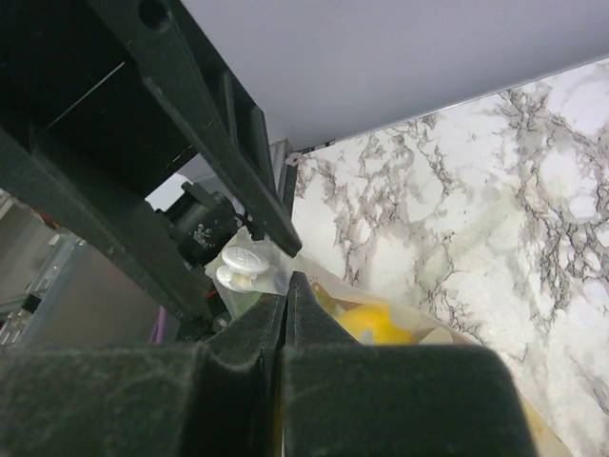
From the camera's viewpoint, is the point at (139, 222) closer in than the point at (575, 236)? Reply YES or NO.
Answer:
YES
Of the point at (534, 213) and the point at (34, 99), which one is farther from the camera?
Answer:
point at (534, 213)
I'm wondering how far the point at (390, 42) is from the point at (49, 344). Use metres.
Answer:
0.741
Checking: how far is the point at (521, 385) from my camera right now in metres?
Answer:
0.312
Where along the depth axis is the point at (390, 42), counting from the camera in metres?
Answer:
0.567
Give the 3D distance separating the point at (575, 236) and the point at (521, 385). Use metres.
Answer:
0.164
